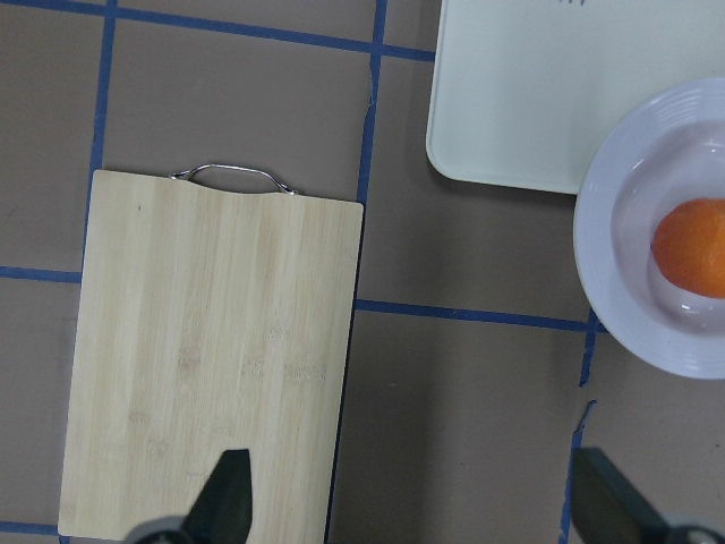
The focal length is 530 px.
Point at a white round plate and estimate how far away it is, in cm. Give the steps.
Pixel: (660, 159)
Endpoints: (649, 100), (649, 363)
Size in the image = 363 - 100 = 263 px
Actual size ≈ 19.6 cm
Depth = focal length * actual size / size in the image = 530 * 19.6 / 263 = 39.5 cm
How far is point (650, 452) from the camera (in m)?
0.530
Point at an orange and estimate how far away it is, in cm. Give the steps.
Pixel: (688, 243)
Endpoints: (688, 202), (688, 289)
Size in the image = 289 - 202 = 87 px
Actual size ≈ 6.7 cm
Depth = focal length * actual size / size in the image = 530 * 6.7 / 87 = 40.8 cm
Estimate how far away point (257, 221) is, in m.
0.481
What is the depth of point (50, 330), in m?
0.480
